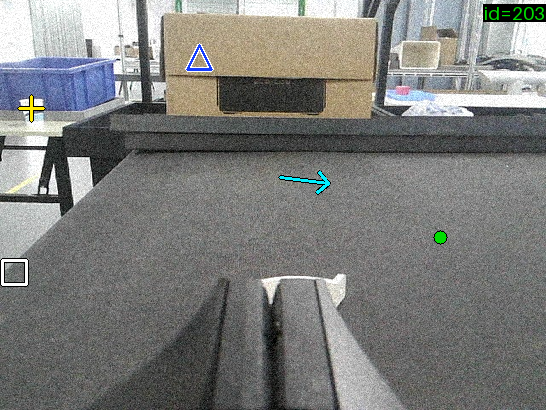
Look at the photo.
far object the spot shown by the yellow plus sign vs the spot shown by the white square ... spot shown by the yellow plus sign
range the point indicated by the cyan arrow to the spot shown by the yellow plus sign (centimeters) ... 104.3
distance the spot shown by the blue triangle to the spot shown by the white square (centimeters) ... 58.1
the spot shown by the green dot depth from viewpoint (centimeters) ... 53.4
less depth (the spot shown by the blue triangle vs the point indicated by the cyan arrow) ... point indicated by the cyan arrow
